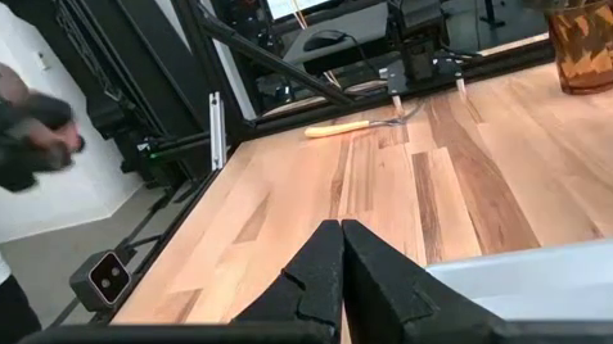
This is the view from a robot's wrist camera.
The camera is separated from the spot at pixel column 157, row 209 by 3.04 m.
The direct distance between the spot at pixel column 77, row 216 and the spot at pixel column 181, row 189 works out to 0.82 m.
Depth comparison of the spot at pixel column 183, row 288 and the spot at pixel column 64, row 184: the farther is the spot at pixel column 64, row 184.
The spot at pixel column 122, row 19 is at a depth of 2.83 m.
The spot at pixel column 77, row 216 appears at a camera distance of 3.23 m.
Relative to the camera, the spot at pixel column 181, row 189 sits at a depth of 3.36 m.
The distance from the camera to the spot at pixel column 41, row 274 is 2.67 m.
